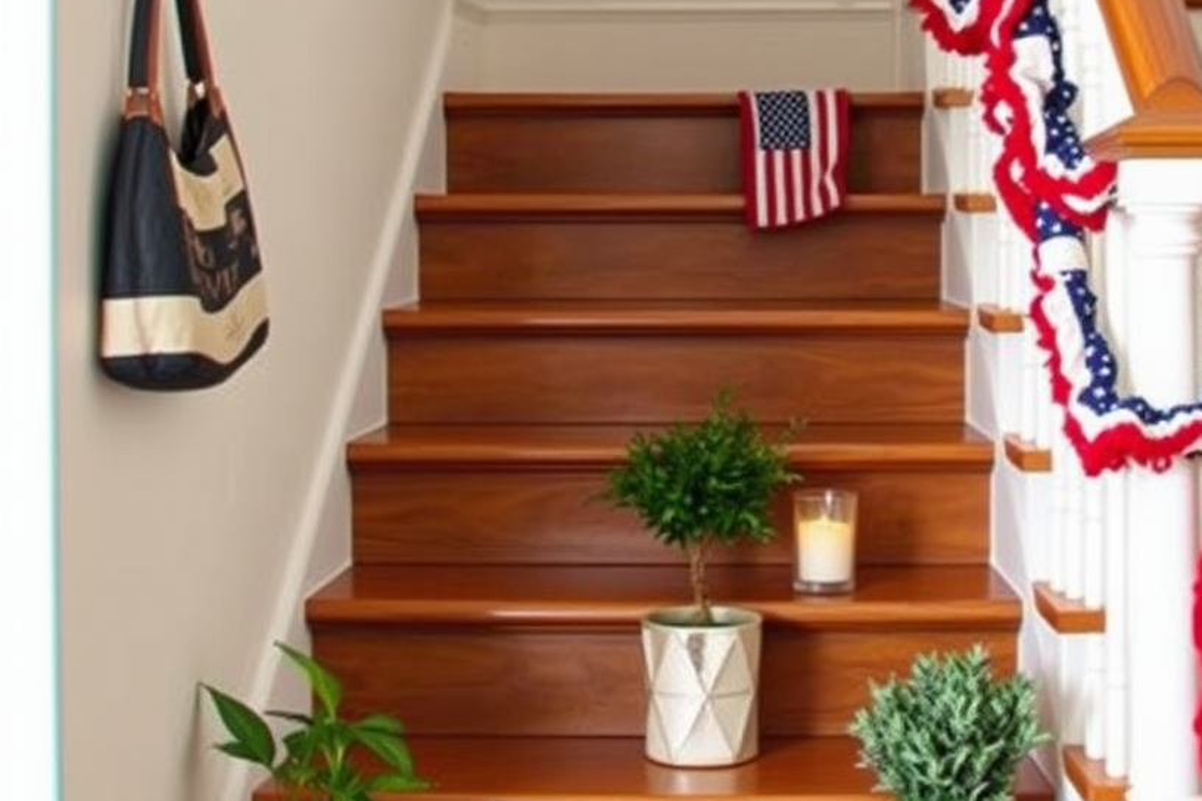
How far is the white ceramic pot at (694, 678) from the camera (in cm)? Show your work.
Endpoints: (714, 605), (714, 769)
Actual span ~ 18.7 cm
Span in pixels = 769 - 605 = 164 px
Focal length ~ 2380 px
Distance from the camera = focal length * actual span / span in pixels = 2380 * 18.7 / 164 = 271.4 cm
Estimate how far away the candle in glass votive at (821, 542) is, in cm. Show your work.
Endpoints: (826, 488), (826, 595)
Actual span ~ 13.1 cm
Span in pixels = 595 - 488 = 107 px
Distance from the camera = focal length * actual span / span in pixels = 2380 * 13.1 / 107 = 291.4 cm
